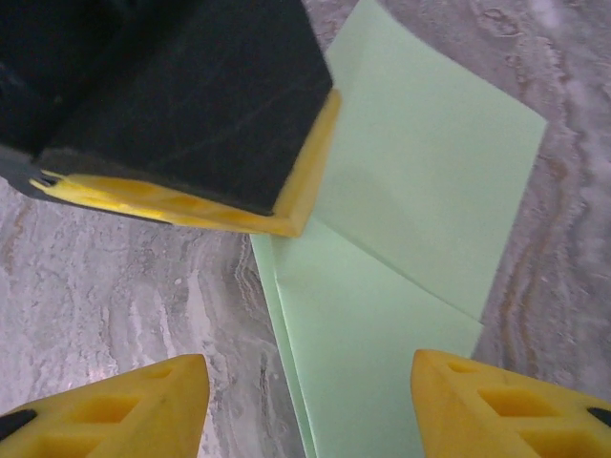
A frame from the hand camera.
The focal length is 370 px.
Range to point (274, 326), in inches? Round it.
5in
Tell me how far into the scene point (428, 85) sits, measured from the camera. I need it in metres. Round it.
0.18m
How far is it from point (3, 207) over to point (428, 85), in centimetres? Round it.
20cm
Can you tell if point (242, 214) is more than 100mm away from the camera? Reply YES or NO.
NO
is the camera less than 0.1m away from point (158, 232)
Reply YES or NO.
NO
